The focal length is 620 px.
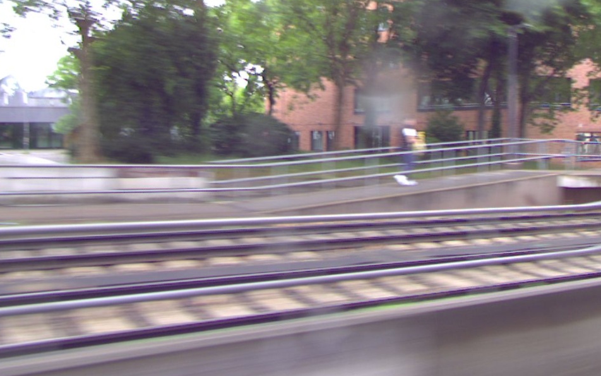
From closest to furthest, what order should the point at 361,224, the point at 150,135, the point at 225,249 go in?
1. the point at 225,249
2. the point at 361,224
3. the point at 150,135

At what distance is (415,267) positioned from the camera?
8.70 metres

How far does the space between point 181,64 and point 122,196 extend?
13.5m

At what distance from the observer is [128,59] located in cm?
2376

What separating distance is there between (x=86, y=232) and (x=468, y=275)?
5588 mm

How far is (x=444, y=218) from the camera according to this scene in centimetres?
1361

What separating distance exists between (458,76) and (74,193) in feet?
59.0

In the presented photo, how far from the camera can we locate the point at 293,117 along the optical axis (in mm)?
64757

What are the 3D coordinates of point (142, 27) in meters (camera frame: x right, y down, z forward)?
(-6.54, -6.35, 25.06)

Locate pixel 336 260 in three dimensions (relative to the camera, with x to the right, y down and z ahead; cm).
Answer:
(45, 87, 798)

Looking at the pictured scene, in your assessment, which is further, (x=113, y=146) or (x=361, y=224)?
(x=113, y=146)

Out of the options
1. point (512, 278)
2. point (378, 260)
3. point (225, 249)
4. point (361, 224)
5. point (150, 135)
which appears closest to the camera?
point (512, 278)

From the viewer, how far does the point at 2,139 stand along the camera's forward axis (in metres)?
57.2

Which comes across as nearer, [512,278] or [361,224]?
[512,278]

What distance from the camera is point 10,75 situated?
6836 cm

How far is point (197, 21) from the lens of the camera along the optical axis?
25.5 metres

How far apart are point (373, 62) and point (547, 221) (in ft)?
63.4

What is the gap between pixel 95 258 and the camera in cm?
802

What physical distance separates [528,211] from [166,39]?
52.5ft

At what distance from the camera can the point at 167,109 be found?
89.3 feet

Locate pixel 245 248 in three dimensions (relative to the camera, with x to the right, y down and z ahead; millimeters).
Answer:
(-823, 845, 9117)

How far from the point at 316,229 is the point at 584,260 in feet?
14.5

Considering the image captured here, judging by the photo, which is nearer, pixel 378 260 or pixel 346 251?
pixel 378 260
